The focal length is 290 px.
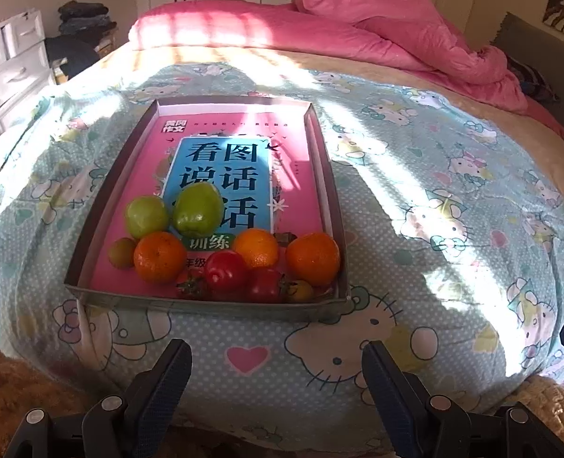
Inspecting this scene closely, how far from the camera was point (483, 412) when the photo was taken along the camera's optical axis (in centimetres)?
19.9

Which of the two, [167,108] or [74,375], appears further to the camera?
[167,108]

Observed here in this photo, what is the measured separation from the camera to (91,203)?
25.0 centimetres

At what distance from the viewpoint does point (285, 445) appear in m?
0.23

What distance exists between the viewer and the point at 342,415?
0.20 metres

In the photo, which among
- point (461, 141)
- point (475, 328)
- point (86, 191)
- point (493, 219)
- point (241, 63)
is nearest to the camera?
point (475, 328)

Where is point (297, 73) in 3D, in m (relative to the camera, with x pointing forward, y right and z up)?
(0.564, 0.034, 0.339)

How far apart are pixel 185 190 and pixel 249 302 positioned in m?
0.11

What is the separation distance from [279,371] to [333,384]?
1.76 inches

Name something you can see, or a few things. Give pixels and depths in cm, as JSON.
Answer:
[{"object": "small olive-coloured fruit", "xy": [122, 252], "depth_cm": 21.2}, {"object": "shallow tray", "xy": [335, 210], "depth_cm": 26.0}]

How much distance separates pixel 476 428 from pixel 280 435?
0.747 feet

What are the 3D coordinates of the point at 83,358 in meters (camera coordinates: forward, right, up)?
(0.185, -0.169, -0.103)

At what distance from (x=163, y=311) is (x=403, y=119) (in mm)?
504

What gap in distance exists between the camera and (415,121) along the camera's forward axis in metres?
0.49

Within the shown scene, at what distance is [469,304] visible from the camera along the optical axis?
0.24 metres

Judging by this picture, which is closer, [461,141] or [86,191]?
[86,191]

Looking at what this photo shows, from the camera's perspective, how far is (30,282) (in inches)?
7.70

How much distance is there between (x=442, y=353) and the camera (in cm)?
21.0
